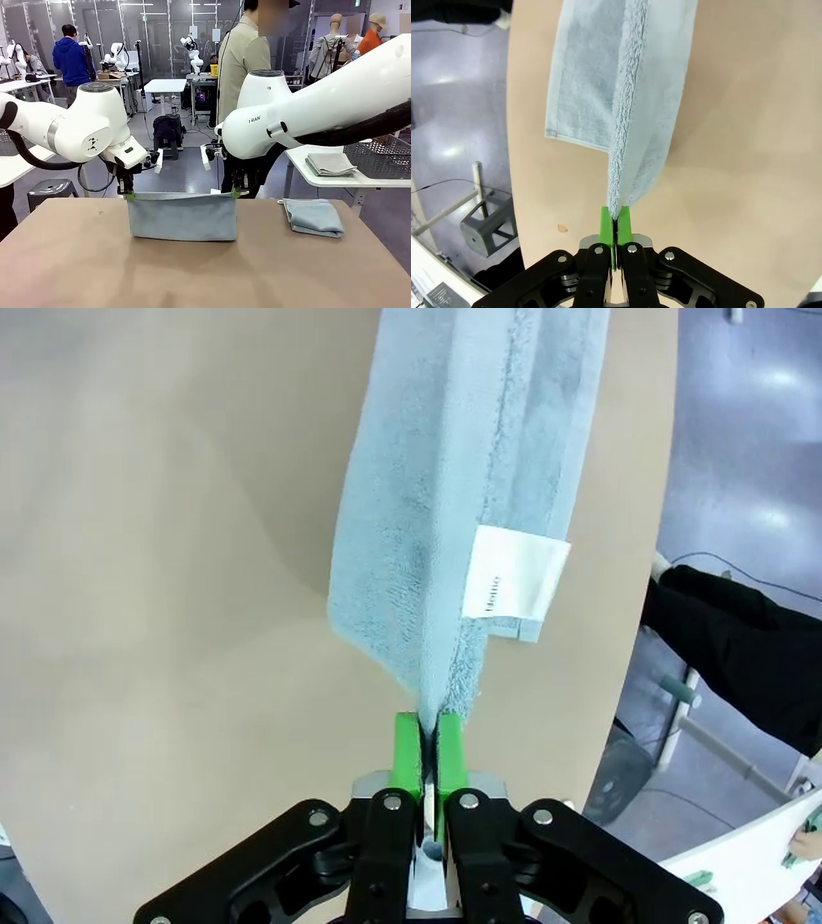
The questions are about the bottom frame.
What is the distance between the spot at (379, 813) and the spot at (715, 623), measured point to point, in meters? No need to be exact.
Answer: They're about 1.12 meters apart.
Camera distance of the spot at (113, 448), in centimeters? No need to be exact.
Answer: I'd estimate 24 centimeters.
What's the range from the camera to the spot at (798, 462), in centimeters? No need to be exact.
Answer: The camera is 150 centimeters from the spot at (798, 462).
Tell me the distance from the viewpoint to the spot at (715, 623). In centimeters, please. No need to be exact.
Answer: The depth is 95 centimeters.
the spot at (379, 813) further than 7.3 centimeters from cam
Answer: yep
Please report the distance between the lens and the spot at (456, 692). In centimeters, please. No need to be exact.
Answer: Around 15 centimeters.
